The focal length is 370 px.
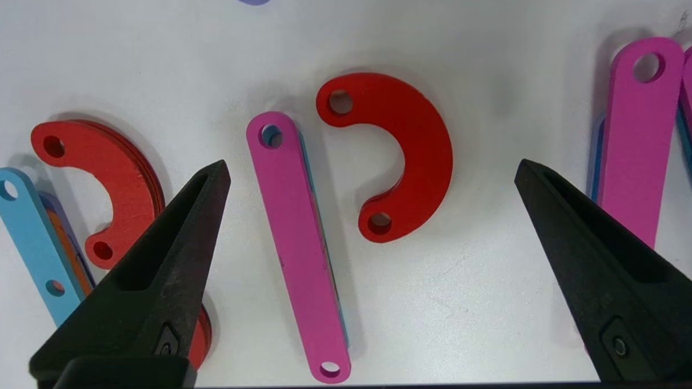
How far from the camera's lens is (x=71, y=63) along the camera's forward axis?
0.152 meters

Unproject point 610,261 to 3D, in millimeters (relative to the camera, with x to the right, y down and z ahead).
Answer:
(56, 14, 77)

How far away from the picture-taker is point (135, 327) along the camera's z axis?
6.6cm

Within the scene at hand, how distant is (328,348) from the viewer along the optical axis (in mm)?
171

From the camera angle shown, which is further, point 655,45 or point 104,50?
point 104,50

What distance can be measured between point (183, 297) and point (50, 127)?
4.78 inches

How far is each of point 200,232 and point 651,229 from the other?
0.509 feet

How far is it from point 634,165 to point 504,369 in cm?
10.9

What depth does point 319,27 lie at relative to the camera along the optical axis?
0.446 ft

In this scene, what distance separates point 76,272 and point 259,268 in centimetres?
9.0

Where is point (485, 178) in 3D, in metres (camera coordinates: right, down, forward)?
(0.056, -0.006, 0.147)

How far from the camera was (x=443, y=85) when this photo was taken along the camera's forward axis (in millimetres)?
137

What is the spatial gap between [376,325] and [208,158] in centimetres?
10.9

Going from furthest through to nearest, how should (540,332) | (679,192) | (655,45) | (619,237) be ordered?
(540,332), (679,192), (655,45), (619,237)

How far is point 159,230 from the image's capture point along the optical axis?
0.292 feet

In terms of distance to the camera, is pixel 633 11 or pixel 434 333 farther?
pixel 434 333

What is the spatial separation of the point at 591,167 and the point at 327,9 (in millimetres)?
117

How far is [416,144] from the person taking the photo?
14.0cm

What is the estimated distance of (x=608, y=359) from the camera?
8.0 cm

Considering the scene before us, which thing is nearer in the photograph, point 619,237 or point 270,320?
point 619,237

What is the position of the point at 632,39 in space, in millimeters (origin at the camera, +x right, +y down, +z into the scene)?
(99, -54, 125)

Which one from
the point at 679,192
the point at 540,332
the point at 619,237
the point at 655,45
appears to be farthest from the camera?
the point at 540,332

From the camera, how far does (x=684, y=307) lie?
0.067 m
